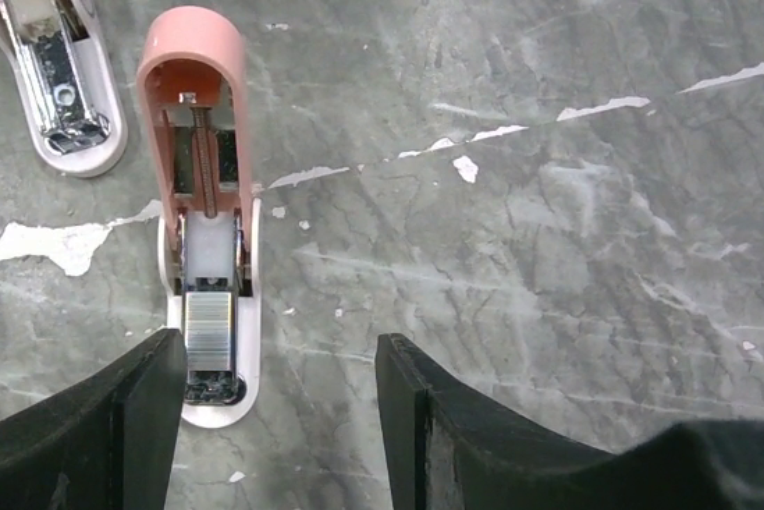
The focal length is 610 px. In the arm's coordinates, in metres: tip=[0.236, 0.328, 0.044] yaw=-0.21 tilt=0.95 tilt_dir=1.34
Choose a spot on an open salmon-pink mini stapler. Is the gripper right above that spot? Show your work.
Open salmon-pink mini stapler: pixel (192, 57)
Where the gripper would land: (281, 340)
Gap right in the picture ~ -0.017 m
Gap up in the picture ~ 0.058 m
Picture right, in the arm's axes = (cos(yaw), sin(yaw)) = (cos(-0.21), sin(-0.21)) = (0.978, -0.208)
Picture up, in the arm's axes = (-sin(yaw), cos(yaw)) = (0.208, 0.978)
Move = gap right * picture right + gap up * picture up = -0.017 * (0.978, -0.208) + 0.058 * (0.208, 0.978) = (-0.005, 0.060) m
Target = tip + move = (0.236, 0.328) + (-0.005, 0.060) = (0.231, 0.388) m
Distance to move = sqrt((-0.005)**2 + 0.060**2) = 0.060 m
Lined up (within 0.02 m)? 0.060 >= 0.02, so no
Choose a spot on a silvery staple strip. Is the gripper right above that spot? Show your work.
Silvery staple strip: pixel (209, 329)
Where the gripper would land: (281, 340)
Gap right in the picture ~ -0.019 m
Gap up in the picture ~ 0.004 m
Picture right, in the arm's axes = (cos(yaw), sin(yaw)) = (cos(-0.21), sin(-0.21)) = (0.978, -0.208)
Picture up, in the arm's axes = (-sin(yaw), cos(yaw)) = (0.208, 0.978)
Move = gap right * picture right + gap up * picture up = -0.019 * (0.978, -0.208) + 0.004 * (0.208, 0.978) = (-0.018, 0.008) m
Target = tip + move = (0.236, 0.328) + (-0.018, 0.008) = (0.218, 0.336) m
Distance to move = sqrt((-0.018)**2 + 0.008**2) = 0.01970 m
Lined up (within 0.02 m)? 0.01970 < 0.02, so yes
